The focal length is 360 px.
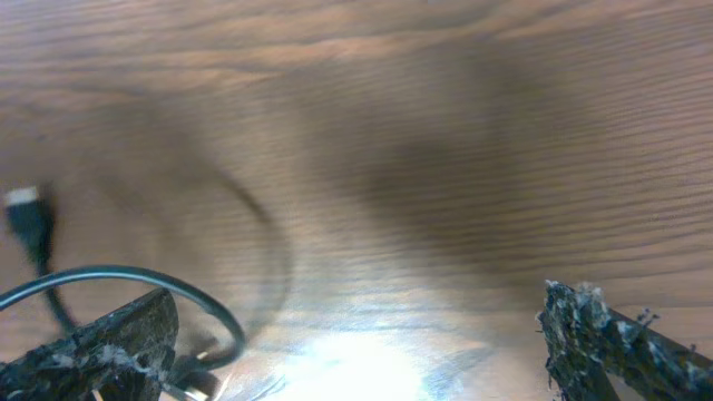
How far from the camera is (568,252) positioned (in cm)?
19.3

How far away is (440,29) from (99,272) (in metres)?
0.27

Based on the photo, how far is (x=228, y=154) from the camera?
0.784 feet

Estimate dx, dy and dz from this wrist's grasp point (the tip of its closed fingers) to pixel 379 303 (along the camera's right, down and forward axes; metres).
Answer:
(0.015, 0.025, 0.110)

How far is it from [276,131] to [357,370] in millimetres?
153

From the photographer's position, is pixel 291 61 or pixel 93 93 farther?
pixel 93 93

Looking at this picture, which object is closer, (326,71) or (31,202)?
(326,71)

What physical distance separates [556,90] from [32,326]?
1.202 feet

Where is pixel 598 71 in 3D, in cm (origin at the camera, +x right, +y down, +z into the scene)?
(14.3, -7.4, 20.9)

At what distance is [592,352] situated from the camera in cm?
7.3

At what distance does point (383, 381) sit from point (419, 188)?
109 millimetres

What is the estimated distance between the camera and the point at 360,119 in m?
0.23

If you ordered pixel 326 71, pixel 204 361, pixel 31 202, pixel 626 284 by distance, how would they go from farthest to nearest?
pixel 31 202 > pixel 326 71 > pixel 204 361 > pixel 626 284

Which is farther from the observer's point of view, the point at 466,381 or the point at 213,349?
the point at 213,349

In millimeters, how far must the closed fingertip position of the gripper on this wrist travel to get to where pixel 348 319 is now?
116

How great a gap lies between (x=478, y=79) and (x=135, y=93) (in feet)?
0.79

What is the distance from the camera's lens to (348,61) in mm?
237

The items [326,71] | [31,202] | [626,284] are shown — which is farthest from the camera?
[31,202]

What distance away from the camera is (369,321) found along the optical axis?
8.02 inches

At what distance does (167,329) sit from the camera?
0.09m

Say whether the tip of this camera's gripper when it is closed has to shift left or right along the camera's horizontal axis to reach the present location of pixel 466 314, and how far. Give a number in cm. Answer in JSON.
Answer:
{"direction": "right", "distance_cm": 6.2}

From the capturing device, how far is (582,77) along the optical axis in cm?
21.0

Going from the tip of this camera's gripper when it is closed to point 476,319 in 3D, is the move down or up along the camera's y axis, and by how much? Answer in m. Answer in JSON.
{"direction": "down", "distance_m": 0.030}

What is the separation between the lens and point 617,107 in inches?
7.99

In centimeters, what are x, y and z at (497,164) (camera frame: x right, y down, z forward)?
(8.3, -2.0, 20.8)

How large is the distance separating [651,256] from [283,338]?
20.4cm

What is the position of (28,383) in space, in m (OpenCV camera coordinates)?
(-0.052, 0.029, 0.057)
